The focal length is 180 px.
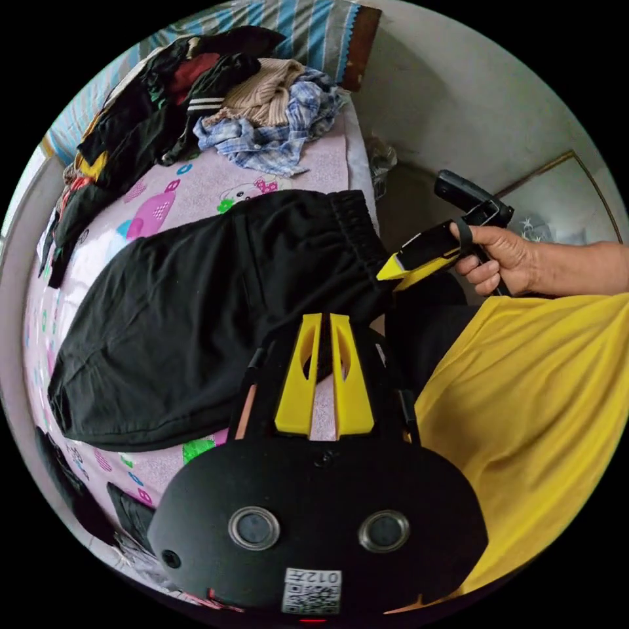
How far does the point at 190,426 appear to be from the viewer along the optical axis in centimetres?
21.0

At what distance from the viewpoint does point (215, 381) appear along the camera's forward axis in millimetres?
222

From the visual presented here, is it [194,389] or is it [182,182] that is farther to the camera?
[182,182]

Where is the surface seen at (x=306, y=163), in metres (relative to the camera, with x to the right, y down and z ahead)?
(-0.022, -0.364, 0.339)

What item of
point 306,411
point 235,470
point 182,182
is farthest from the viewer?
point 182,182

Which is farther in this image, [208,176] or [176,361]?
[208,176]

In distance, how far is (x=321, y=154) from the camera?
1.150 feet

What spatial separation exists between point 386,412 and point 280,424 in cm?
4.2

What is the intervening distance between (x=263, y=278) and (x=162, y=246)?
0.21 meters

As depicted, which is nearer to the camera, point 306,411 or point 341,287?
point 306,411

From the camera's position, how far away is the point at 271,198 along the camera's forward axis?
0.830 ft

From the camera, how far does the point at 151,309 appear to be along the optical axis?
9.22 inches

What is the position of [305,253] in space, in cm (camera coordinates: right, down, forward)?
(-1.5, -9.1, 24.2)

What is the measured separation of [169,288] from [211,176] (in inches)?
12.28

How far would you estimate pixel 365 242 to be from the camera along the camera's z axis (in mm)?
251

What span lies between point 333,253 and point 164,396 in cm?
35.1

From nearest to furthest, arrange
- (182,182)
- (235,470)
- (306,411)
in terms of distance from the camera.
(235,470), (306,411), (182,182)

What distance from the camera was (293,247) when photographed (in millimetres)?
245

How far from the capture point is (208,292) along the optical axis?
233 millimetres

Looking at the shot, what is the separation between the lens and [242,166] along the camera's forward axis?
0.33 metres

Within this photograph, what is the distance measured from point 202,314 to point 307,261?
0.17 meters

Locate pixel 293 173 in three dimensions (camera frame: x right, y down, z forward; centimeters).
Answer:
(-4.8, -31.5, 32.2)

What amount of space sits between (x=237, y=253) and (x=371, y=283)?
19.2cm
